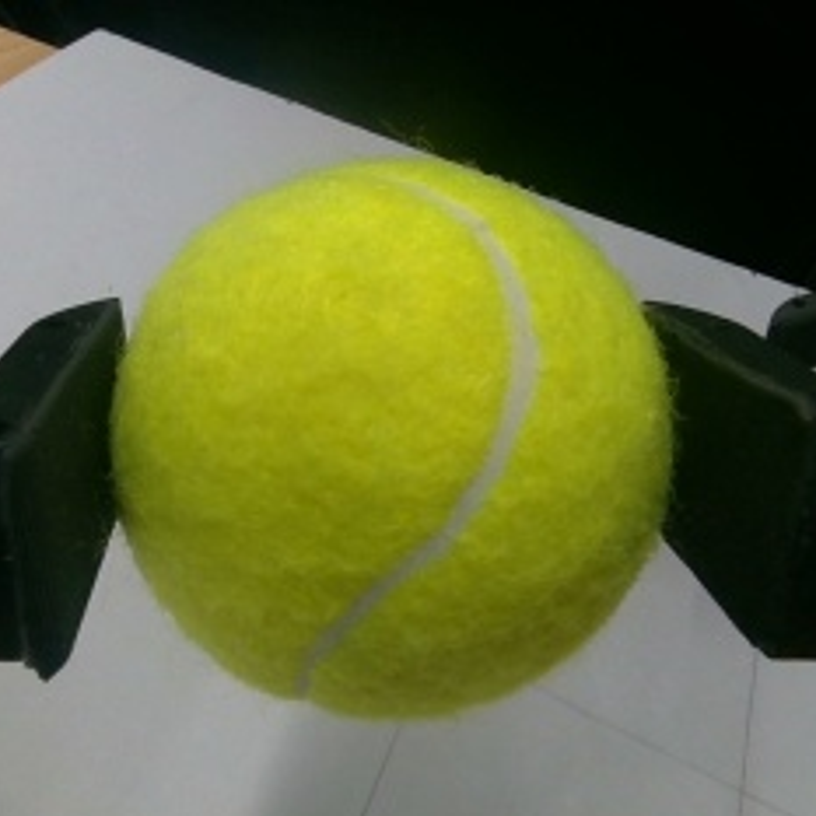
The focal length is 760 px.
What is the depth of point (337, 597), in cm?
7.8
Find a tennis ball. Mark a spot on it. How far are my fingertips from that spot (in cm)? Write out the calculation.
Where the fingertips would meet: pixel (361, 387), depth ≈ 10.8 cm
Tennis ball: pixel (393, 436), depth ≈ 7.4 cm
Forward = object depth - fingertip depth = 7.4 - 10.8 = -3.4 cm
Right of the fingertips ≈ 0.2 cm
Down from the fingertips ≈ 0.6 cm
Straight-line distance = √(forward² + right² + down²) = √((-3.4)² + 0.2² + 0.6²) = 3.5 cm
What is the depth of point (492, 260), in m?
0.080
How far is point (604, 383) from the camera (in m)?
0.080
